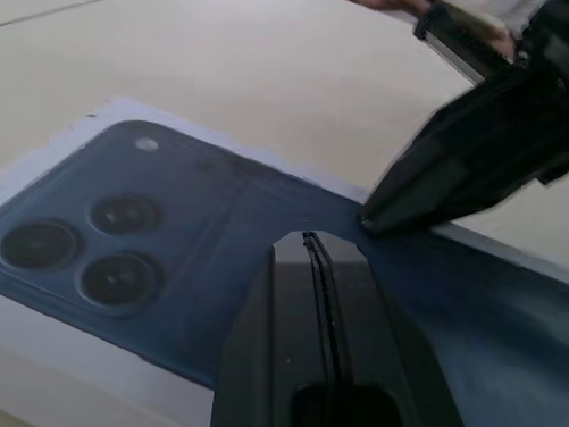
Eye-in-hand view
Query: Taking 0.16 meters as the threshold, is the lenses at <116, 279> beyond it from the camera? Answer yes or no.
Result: No.
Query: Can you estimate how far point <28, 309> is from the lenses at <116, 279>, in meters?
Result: 0.019 meters.
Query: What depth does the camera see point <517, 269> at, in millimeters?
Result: 155 millimeters.
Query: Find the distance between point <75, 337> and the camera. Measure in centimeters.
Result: 9.0 centimeters.
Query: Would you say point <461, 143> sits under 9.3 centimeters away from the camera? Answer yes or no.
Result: No.
